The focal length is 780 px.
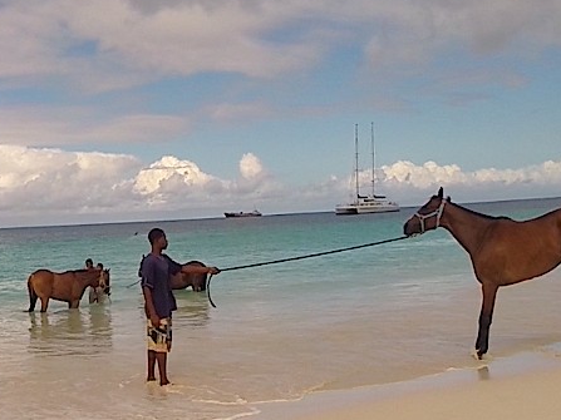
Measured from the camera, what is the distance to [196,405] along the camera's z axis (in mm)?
7343

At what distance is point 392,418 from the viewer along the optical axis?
6.22 m

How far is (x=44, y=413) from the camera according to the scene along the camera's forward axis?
7240 mm

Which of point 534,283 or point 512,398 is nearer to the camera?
point 512,398

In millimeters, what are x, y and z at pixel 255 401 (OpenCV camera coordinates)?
(-244, 1839, 7484)

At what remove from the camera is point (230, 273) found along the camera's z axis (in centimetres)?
2587

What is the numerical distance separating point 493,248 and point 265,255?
28289mm

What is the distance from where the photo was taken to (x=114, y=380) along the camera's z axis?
8683 mm

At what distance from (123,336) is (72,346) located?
1034 millimetres

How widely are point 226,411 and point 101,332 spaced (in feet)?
20.8

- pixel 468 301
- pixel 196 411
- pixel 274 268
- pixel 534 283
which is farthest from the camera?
pixel 274 268

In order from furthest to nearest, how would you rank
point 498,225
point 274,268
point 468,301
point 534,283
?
point 274,268, point 534,283, point 468,301, point 498,225

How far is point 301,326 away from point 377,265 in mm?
14240

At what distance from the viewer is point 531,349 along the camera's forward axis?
9791mm

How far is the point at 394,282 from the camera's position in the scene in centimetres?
2011

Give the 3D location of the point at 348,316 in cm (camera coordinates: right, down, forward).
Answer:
(117, 186, 1374)

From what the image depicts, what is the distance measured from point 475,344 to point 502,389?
9.83 ft

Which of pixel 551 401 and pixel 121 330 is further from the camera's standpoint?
pixel 121 330

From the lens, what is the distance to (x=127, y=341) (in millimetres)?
11659

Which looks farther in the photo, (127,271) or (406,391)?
(127,271)

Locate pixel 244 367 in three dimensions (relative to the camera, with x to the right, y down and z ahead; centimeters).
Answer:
(-44, 187, 924)

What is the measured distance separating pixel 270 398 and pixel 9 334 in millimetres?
7192

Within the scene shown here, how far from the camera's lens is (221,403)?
7408 mm
